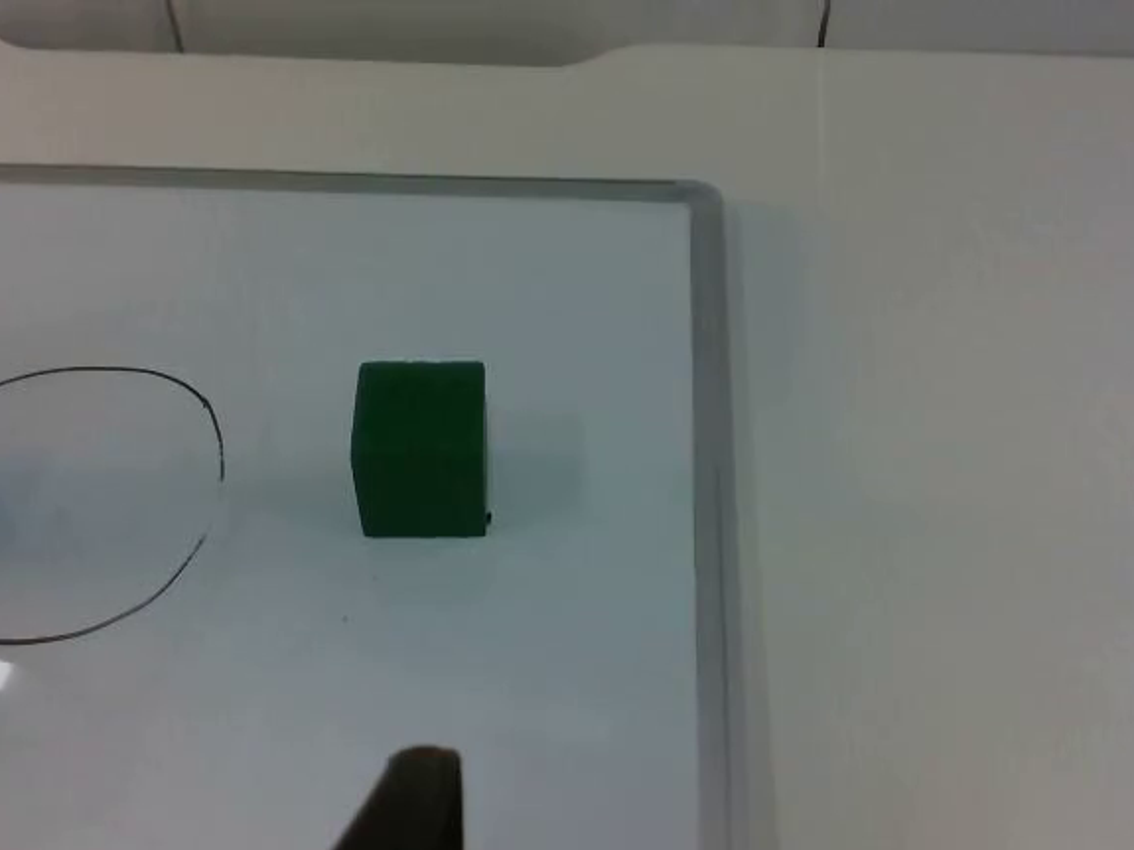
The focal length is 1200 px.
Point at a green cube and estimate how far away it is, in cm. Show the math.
Position in the image: (421, 438)
Endpoints: (417, 364), (421, 536)
Size in pixels = sqrt((421 - 417)^2 + (536 - 364)^2) = 172 px
Physical size: about 6.6 cm
Depth = focal length * physical size / size in pixels = 1200 * 6.6 / 172 = 46.0 cm
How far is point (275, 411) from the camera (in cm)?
51.7
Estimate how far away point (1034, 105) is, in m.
0.64
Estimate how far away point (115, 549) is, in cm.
47.2
